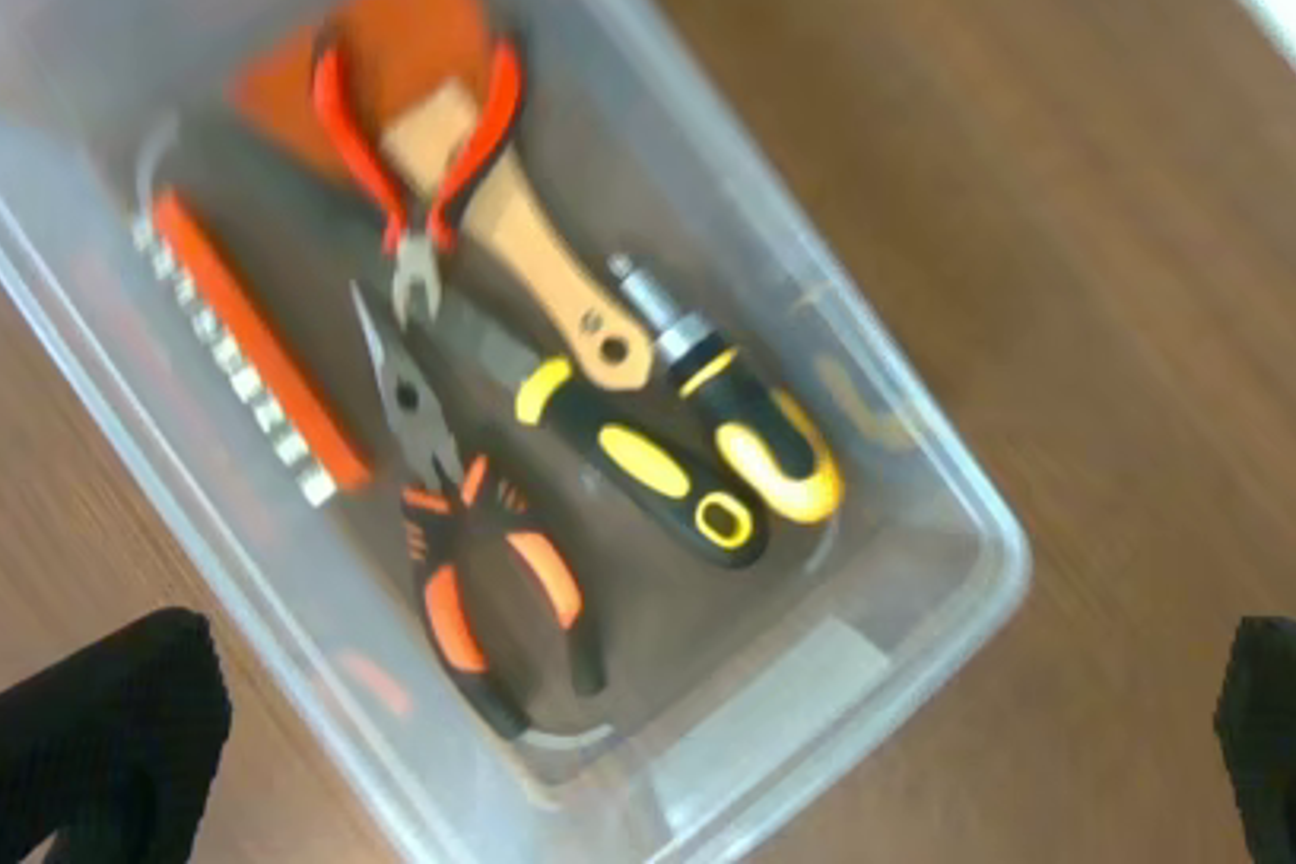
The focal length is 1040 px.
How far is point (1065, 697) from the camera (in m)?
0.399
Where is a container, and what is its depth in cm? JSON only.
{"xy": [65, 42], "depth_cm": 37.5}
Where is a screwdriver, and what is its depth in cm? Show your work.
Position in the image: (770, 439)
Edge pixels: (614, 255), (830, 514)
Size in the image = sqrt((830 - 614)^2 + (514 - 255)^2) = 337 px
Real size ≈ 12.5 cm
Distance = focal length * real size / size in the image = 1040 * 12.5 / 337 = 38.6 cm
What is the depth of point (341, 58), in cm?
38.0
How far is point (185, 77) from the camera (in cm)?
38.0
